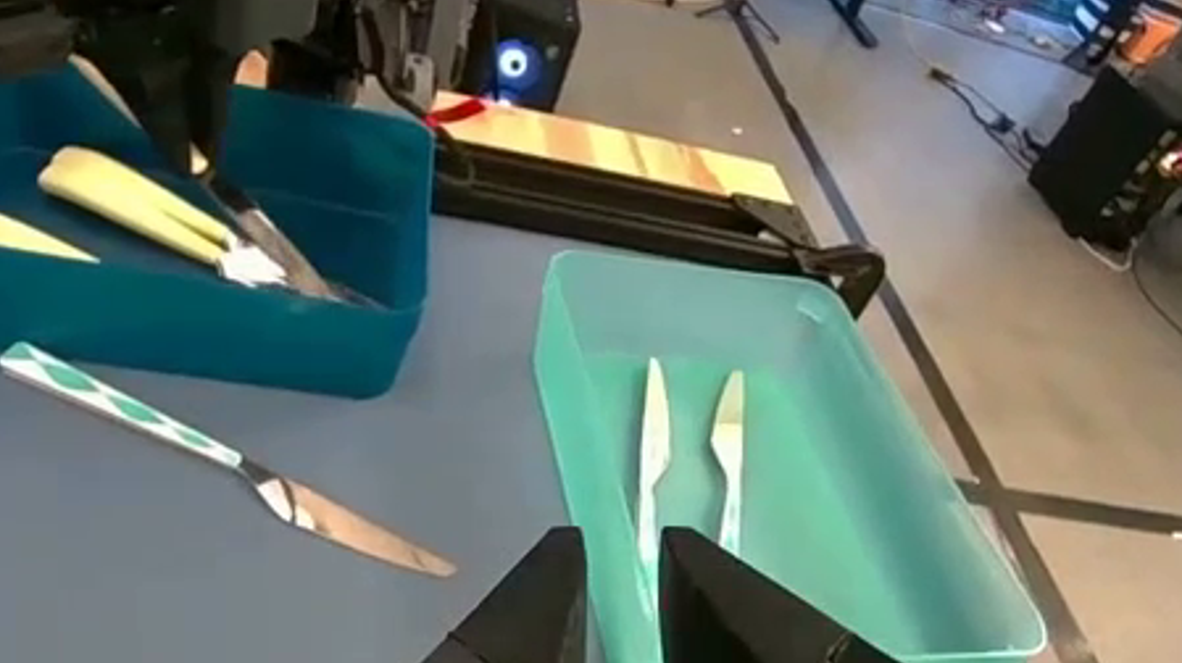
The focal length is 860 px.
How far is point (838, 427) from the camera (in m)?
0.508
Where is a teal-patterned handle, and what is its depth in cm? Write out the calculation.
Pixel: (32, 367)
Edges: (6, 352), (236, 468)
Size in the image = sqrt((236 - 6)^2 + (468 - 352)^2) = 258 px
Real size: about 12.2 cm
Depth = focal length * real size / size in the image = 860 * 12.2 / 258 = 40.7 cm
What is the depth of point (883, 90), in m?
3.728
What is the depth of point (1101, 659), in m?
1.666
